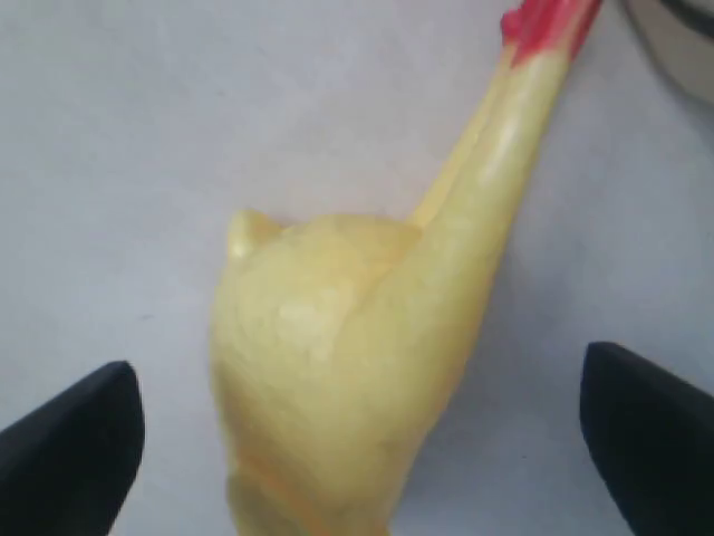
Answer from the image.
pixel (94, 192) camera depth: 7 in
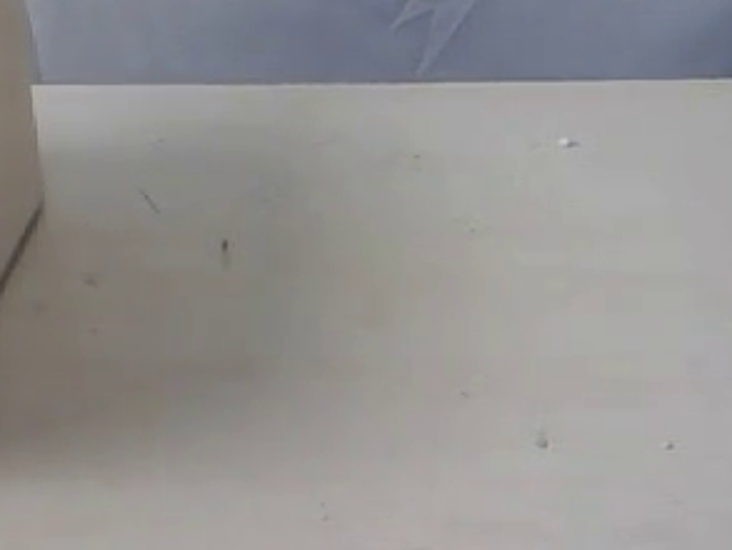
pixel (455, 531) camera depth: 15 in
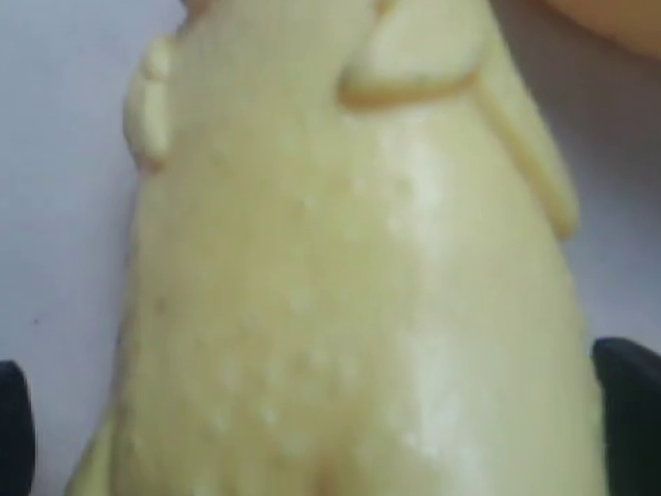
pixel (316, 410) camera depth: 3 in
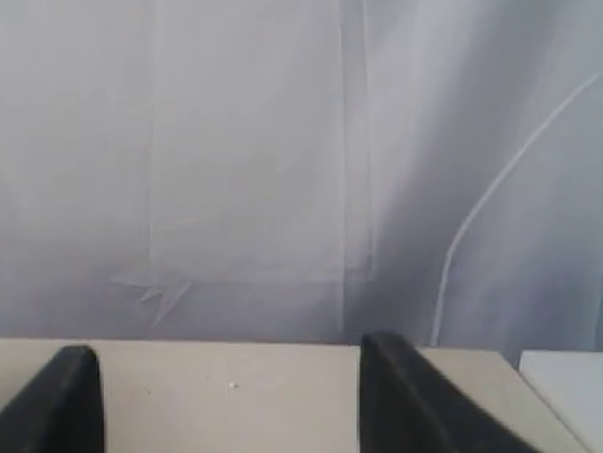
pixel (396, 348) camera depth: 4 in
